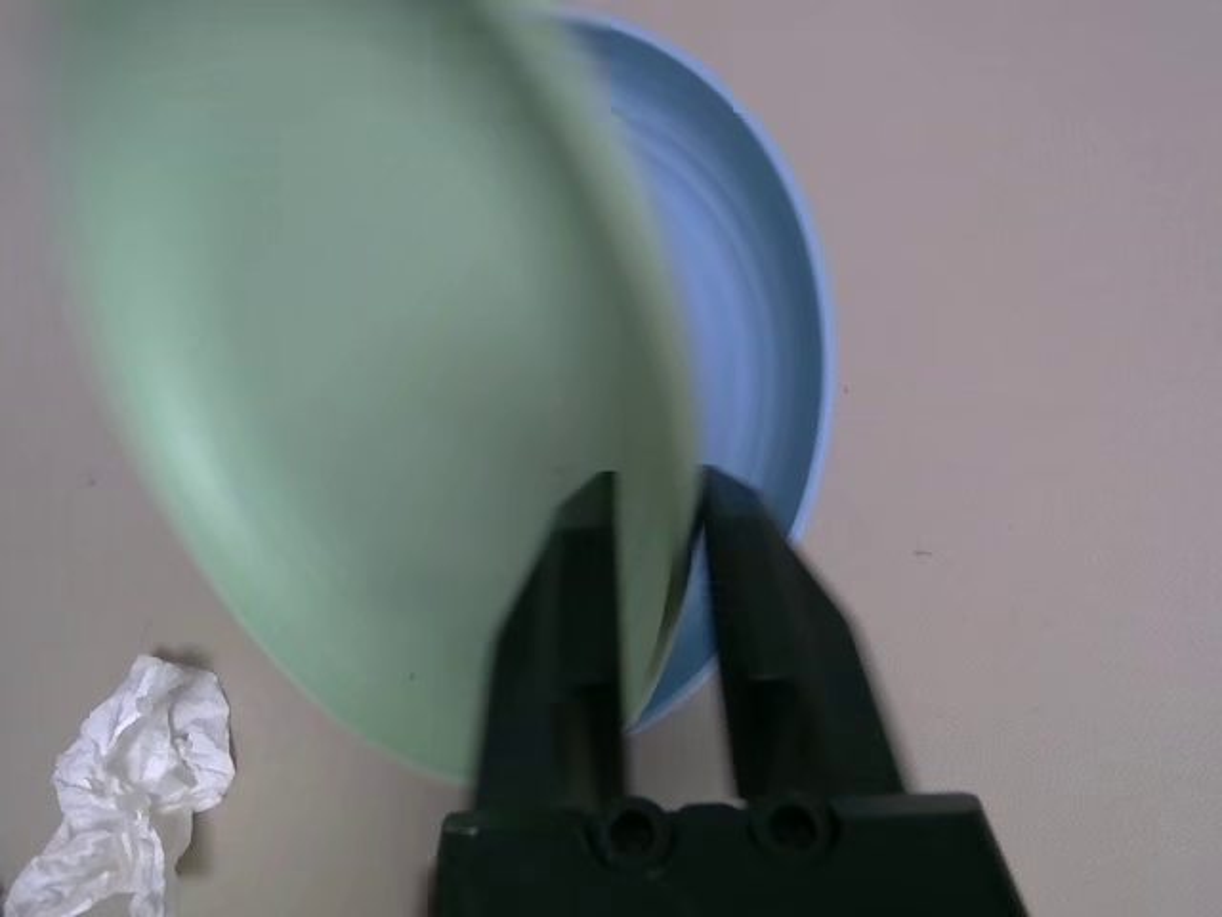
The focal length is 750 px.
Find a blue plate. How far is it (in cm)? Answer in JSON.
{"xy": [736, 363], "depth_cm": 19.4}
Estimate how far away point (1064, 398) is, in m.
0.17
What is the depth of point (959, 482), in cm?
17.6
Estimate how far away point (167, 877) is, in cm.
22.8
